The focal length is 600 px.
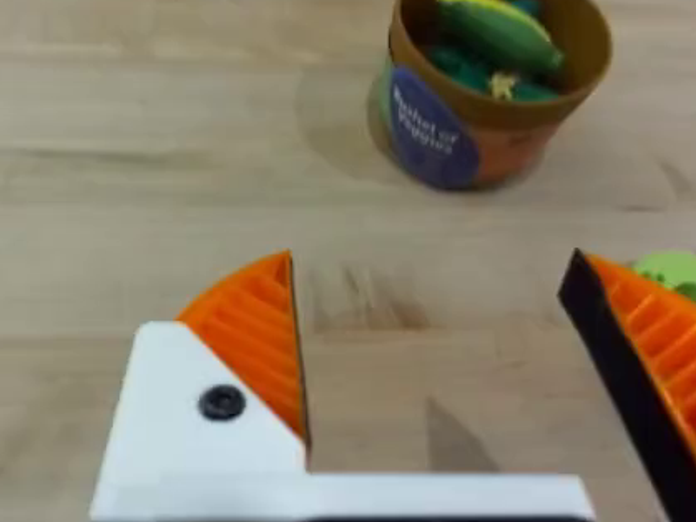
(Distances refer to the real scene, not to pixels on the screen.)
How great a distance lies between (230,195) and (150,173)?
37 millimetres

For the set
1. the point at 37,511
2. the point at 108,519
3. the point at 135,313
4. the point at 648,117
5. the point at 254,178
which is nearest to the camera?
the point at 108,519

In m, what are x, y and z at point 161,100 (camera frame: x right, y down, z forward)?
(-0.090, -0.077, 0.285)

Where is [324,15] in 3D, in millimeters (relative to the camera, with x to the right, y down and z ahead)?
(-13, -133, 331)

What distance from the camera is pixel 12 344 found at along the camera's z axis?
217mm

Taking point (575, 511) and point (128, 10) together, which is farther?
point (128, 10)

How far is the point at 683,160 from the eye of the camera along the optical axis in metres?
0.329

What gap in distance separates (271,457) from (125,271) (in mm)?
165

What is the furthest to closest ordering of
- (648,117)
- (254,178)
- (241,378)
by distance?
(648,117), (254,178), (241,378)

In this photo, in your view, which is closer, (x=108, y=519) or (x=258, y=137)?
(x=108, y=519)

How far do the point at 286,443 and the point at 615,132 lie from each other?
0.288m

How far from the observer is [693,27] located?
38.0cm

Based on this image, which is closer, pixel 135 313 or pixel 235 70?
pixel 135 313

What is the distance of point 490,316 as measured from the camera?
0.861 feet

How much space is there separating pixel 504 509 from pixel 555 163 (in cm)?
24.8

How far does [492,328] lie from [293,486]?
18.2 centimetres

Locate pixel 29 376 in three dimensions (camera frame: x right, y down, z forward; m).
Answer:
(-0.118, 0.043, 0.213)

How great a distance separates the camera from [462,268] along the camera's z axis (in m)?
0.271

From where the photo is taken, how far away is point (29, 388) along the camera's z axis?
0.211m

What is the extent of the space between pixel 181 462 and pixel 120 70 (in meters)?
0.246

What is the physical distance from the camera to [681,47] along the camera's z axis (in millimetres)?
364

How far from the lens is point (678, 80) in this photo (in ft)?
1.161

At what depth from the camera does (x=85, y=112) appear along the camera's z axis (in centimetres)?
27.3
